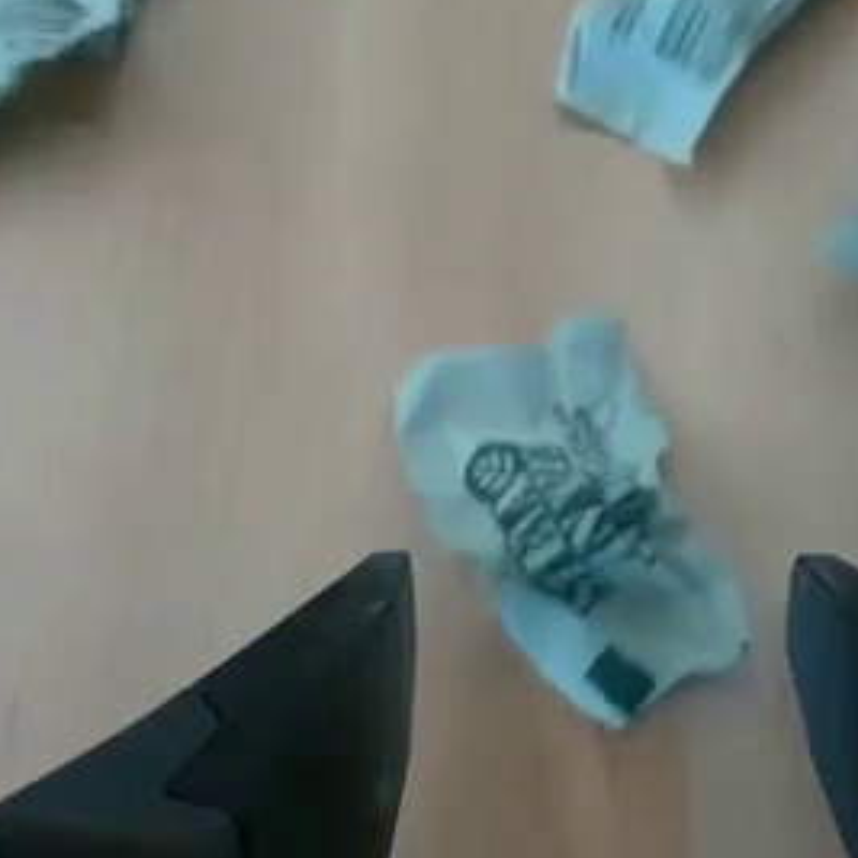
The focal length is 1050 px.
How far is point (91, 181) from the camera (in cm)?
16.0
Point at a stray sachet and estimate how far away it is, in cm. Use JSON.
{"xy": [525, 422], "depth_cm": 13.1}
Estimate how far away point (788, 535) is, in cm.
12.3
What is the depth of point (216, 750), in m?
0.065
